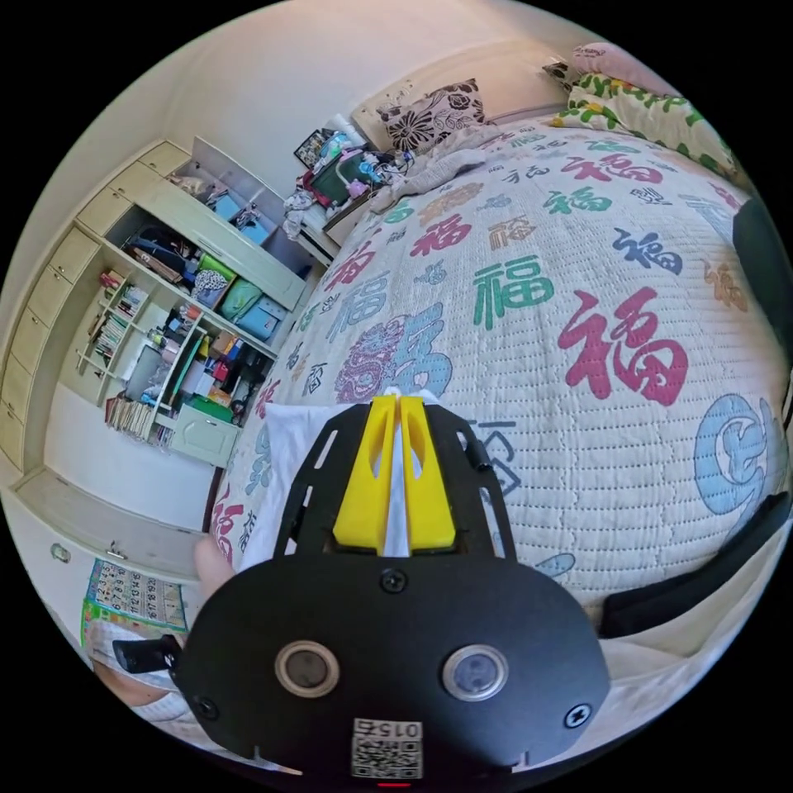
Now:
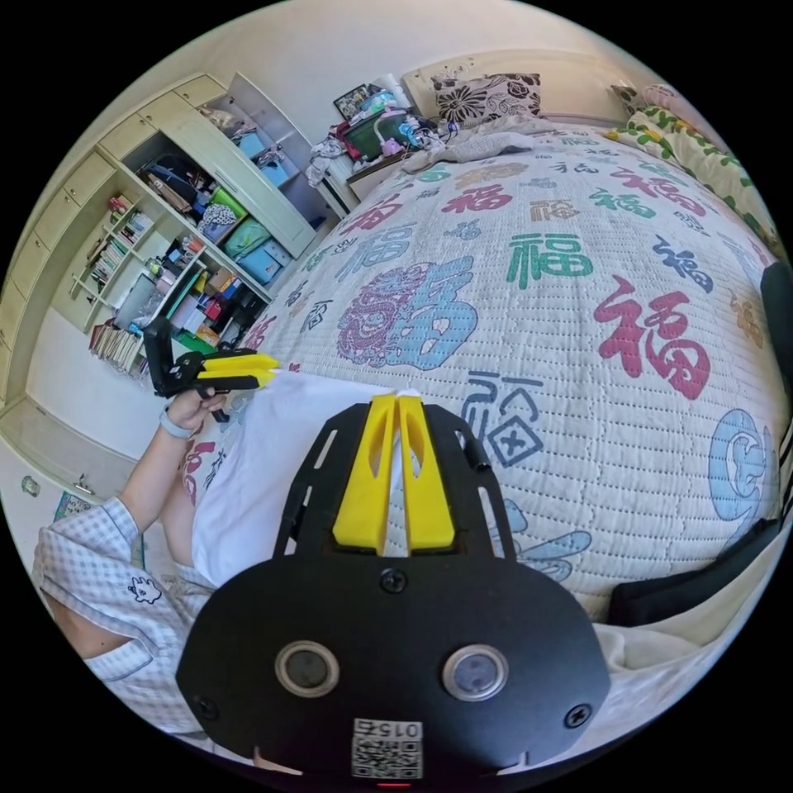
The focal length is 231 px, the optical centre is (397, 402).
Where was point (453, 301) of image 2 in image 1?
[429, 354]
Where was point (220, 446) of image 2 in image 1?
[248, 508]
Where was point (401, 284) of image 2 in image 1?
[383, 341]
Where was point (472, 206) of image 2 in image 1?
[436, 245]
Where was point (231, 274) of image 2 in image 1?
[232, 336]
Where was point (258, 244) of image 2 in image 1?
[252, 302]
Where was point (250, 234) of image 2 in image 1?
[243, 294]
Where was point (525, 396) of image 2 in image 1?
[501, 437]
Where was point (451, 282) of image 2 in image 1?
[426, 333]
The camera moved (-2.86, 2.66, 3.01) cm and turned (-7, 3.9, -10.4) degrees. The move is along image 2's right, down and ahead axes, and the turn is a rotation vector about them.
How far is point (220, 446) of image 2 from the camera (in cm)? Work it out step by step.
Same point in image 1: (248, 508)
Lens distortion: too large to triangulate
Estimated depth ≈ 39.2 cm
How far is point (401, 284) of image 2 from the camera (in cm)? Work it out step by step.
Same point in image 1: (383, 341)
Lens distortion: too large to triangulate
Estimated depth ≈ 29.9 cm
